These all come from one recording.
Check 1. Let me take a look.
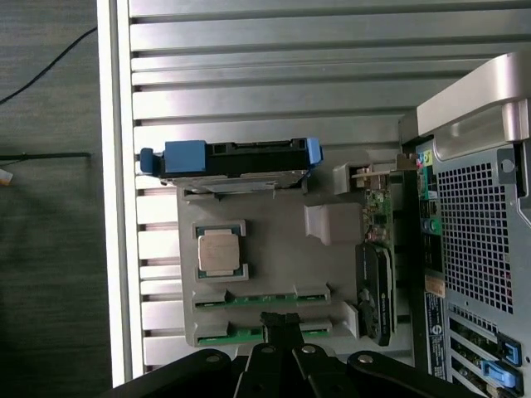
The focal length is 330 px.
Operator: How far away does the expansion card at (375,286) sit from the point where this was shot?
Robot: The expansion card at (375,286) sits about 29.5 centimetres away.
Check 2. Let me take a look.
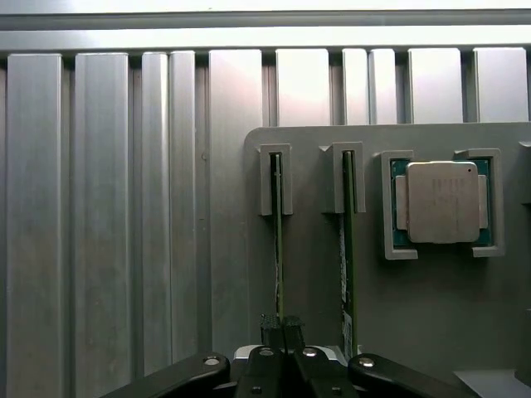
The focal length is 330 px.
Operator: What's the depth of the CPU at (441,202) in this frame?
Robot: Looks like 17.0 centimetres.
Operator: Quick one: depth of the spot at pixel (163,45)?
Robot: Roughly 19.4 centimetres.
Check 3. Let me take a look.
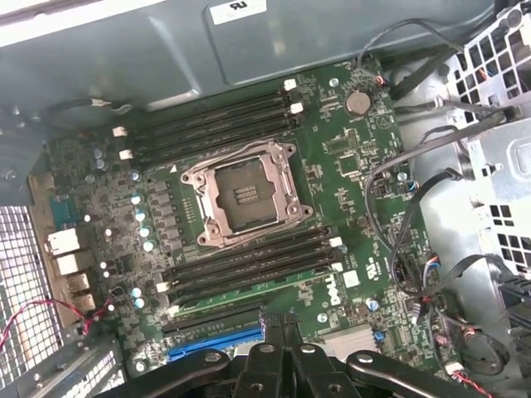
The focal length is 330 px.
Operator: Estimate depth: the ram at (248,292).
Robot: 26.2 centimetres or so.
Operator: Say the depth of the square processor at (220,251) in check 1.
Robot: The square processor at (220,251) in check 1 sits about 34.8 centimetres away.
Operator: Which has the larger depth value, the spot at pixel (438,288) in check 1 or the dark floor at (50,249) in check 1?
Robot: That's the dark floor at (50,249) in check 1.
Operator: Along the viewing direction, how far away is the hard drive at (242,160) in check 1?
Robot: Roughly 21.6 centimetres from the viewpoint.
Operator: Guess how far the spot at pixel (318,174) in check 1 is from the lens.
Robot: Around 36.6 centimetres.
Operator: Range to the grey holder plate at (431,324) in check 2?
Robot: About 18.3 centimetres from the camera.
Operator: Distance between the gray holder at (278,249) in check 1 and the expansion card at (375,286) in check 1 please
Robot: Estimated: 11.1 centimetres.
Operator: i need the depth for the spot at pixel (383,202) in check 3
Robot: It's roughly 28.4 centimetres from the lens.
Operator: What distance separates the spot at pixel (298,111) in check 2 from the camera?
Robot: Its depth is about 19.3 centimetres.
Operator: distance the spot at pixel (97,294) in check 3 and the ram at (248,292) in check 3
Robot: 13.4 centimetres
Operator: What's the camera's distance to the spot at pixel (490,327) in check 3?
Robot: The depth is 29.6 centimetres.
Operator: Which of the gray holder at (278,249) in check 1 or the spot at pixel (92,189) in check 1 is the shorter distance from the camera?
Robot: The gray holder at (278,249) in check 1 is in front.
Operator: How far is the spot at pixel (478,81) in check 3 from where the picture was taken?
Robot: It's 26.7 centimetres away.
